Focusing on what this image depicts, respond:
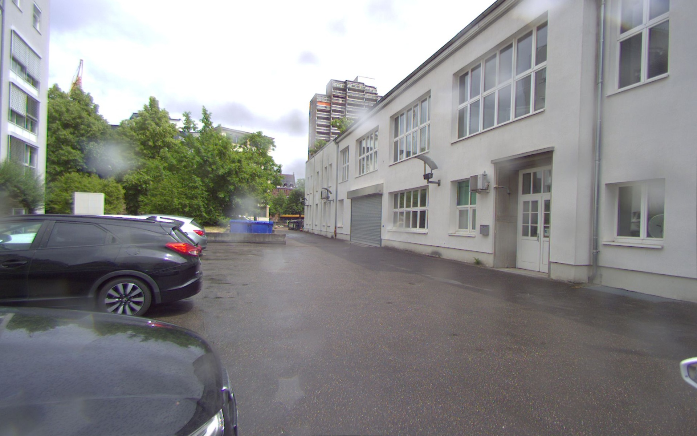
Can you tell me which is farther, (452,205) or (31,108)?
(31,108)

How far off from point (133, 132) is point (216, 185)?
1884 centimetres

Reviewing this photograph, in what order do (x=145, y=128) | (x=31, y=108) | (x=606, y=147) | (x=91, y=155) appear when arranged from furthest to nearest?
(x=145, y=128), (x=91, y=155), (x=31, y=108), (x=606, y=147)

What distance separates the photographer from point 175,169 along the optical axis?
27.8 m

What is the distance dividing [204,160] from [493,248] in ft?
70.6

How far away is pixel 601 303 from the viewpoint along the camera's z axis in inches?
352

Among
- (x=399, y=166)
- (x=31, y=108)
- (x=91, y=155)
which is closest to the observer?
(x=399, y=166)

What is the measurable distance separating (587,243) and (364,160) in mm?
17909

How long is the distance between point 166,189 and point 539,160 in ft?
77.4

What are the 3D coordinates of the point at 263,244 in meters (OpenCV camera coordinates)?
(-4.59, 1.20, 18.74)

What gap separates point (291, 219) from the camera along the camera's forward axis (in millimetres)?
52105

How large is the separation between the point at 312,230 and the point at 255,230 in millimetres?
17932

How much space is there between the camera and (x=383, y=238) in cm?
2148

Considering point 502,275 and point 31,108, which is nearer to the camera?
point 502,275

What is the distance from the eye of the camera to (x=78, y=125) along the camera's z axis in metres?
35.1

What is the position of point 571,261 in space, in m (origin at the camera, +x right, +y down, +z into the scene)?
(5.75, 1.03, 9.31)

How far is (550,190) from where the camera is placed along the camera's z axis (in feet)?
32.5

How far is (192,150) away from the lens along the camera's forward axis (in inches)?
1044

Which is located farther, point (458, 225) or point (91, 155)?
point (91, 155)

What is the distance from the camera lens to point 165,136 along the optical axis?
129 feet

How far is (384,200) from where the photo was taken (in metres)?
21.3

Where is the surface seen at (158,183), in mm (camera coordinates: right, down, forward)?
(-13609, -2518, 25193)

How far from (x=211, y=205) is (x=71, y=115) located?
2039 centimetres
